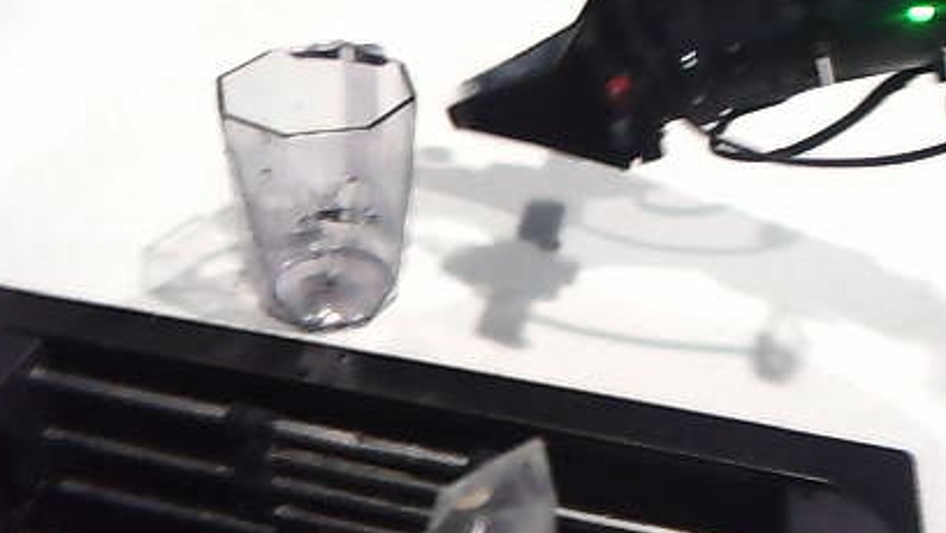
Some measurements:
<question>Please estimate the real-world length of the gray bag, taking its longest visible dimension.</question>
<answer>I can't answer that: there isn't a gray bag in the photo.</answer>
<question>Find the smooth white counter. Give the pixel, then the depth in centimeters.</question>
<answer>(866, 304), 48.5 cm</answer>
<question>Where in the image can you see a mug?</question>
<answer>(321, 186)</answer>
